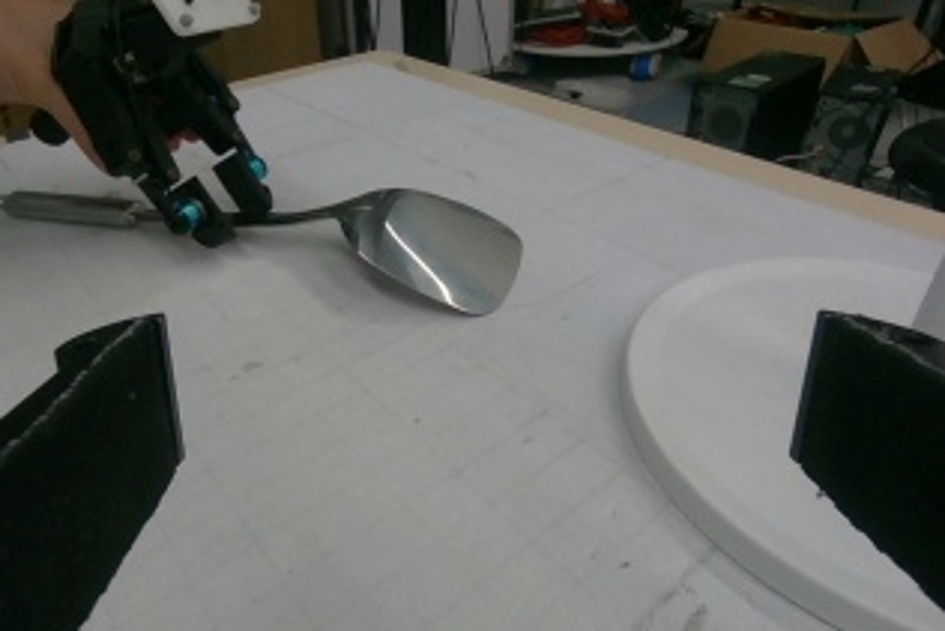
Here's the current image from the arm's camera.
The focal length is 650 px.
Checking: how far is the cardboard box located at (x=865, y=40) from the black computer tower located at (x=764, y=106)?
94.2 centimeters
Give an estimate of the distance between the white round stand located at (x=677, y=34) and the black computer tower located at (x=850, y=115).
156.5 centimeters
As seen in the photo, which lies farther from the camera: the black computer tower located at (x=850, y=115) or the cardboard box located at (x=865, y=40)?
The cardboard box
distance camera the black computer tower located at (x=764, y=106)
153.0 centimeters
